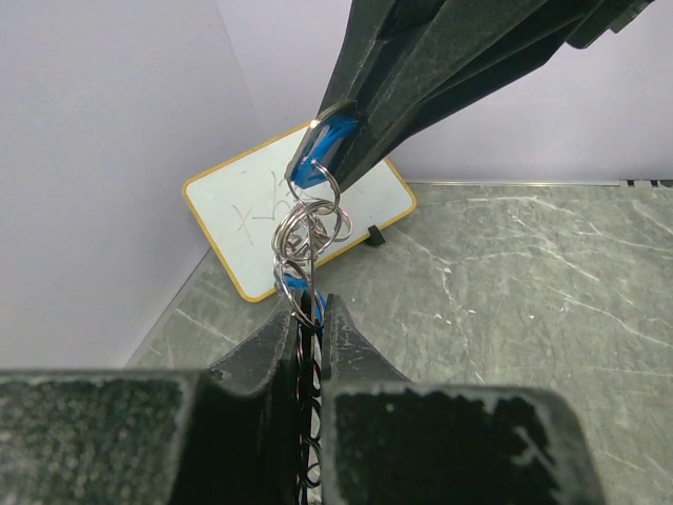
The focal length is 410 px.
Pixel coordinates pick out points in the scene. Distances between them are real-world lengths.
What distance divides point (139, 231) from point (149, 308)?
12.0 cm

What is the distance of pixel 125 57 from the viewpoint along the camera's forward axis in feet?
1.792

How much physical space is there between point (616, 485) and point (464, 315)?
0.704ft

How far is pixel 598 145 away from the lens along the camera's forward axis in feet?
2.058

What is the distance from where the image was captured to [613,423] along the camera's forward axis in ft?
1.247

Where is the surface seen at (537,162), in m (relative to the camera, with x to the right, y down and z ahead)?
(0.335, -0.153, 0.678)

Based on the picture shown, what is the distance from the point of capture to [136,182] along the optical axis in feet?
1.918

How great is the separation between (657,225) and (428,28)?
0.601 m

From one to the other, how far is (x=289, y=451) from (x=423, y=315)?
468mm

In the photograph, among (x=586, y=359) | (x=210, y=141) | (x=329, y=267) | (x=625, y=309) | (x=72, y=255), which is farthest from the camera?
(x=210, y=141)

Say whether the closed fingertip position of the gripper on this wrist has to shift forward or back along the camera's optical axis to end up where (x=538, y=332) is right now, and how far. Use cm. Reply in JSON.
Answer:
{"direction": "forward", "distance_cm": 31.3}

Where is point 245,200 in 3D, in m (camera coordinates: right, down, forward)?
(-0.132, -0.081, 0.607)

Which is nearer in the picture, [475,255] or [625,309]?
[625,309]

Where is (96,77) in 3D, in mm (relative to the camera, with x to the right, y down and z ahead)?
(-301, -224, 512)

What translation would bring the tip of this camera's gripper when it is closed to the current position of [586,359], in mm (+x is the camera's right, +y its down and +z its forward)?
(262, 91, 279)

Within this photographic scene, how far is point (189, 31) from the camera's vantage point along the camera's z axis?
2.082 ft

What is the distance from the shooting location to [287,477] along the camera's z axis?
6.9cm

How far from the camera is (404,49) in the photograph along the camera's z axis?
0.312 feet

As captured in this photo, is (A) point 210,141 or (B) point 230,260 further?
(A) point 210,141

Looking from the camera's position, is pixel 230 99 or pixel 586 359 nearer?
pixel 586 359

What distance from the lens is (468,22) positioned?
0.080m

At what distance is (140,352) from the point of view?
582 mm

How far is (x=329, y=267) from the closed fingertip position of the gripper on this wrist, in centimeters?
46.6

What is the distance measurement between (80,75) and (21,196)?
0.164 metres

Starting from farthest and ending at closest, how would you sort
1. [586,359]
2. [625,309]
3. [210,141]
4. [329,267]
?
[210,141], [329,267], [625,309], [586,359]

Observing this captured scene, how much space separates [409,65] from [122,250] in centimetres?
57.9

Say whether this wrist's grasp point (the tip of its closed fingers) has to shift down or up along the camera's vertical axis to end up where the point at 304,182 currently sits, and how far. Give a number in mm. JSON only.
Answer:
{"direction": "up", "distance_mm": 38}
